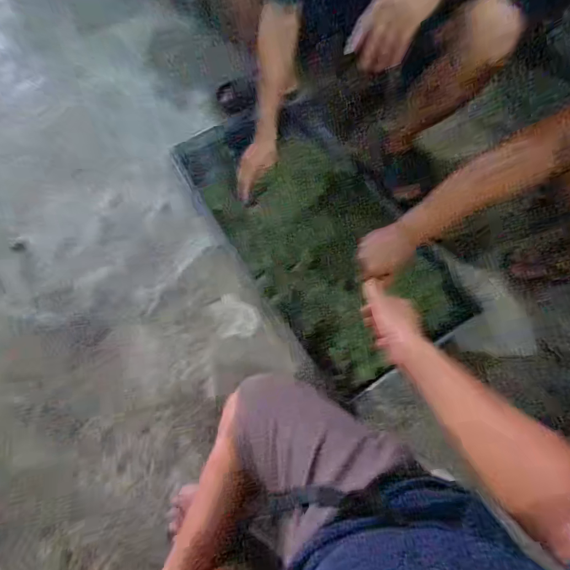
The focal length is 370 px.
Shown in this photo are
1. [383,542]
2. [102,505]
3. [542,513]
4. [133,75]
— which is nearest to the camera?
[542,513]

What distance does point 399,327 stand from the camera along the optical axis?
49.5 centimetres

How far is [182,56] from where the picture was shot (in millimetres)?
1365

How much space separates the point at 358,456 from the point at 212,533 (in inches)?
9.98

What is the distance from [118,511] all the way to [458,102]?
102.7 centimetres

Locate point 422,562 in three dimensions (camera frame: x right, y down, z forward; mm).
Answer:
(125, 253, 338)

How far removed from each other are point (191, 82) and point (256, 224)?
86.4cm

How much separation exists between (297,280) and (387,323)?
338mm

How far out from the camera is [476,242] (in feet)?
2.573

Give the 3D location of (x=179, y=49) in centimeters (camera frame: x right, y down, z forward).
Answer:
(-38.5, -86.0, 135.7)

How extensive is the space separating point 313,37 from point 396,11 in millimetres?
272

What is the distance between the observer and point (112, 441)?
0.746m

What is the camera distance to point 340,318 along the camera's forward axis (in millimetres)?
793

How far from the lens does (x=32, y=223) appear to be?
3.368 feet

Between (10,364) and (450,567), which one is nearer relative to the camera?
(450,567)

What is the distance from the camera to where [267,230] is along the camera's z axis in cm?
84.4

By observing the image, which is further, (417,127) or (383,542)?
(417,127)

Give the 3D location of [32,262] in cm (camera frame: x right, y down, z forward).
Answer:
(-65.7, -5.8, 96.9)

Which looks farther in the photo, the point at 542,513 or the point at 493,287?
the point at 493,287

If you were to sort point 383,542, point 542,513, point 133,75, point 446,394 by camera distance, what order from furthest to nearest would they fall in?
point 133,75, point 446,394, point 383,542, point 542,513

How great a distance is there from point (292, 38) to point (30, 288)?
864 mm

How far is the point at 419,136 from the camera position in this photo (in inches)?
32.12

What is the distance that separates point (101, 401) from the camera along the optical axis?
0.771 m
